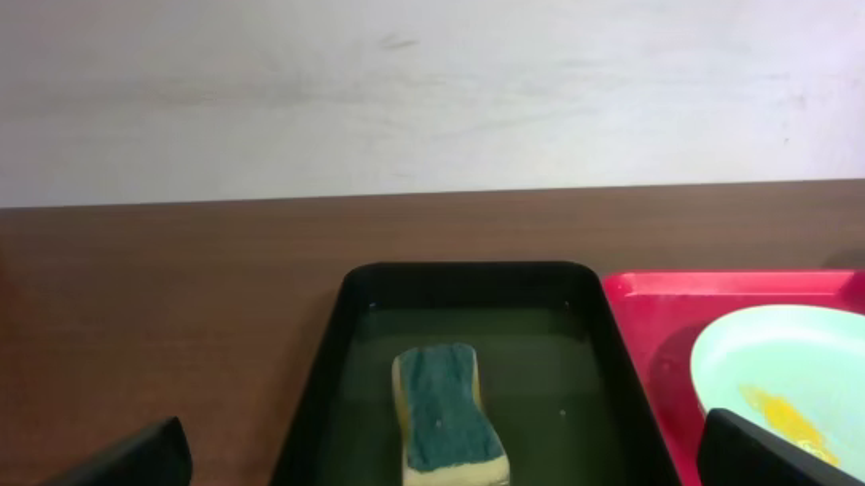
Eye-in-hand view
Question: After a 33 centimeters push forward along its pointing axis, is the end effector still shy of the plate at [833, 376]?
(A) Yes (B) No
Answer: B

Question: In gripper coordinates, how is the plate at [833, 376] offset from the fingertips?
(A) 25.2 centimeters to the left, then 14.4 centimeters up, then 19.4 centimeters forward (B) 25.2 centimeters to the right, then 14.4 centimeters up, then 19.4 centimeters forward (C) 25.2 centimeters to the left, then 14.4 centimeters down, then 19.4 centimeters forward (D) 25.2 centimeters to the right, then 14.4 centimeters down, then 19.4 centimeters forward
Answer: D

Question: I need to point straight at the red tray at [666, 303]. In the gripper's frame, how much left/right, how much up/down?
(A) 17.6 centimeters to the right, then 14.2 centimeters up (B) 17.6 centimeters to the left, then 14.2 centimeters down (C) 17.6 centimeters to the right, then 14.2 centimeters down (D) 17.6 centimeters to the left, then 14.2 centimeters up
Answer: C

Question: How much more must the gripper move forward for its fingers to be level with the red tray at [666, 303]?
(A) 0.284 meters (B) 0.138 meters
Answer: A

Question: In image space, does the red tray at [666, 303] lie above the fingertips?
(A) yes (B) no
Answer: A

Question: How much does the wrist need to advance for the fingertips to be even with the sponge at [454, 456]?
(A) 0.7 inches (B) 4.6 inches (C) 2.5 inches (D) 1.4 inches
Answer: B

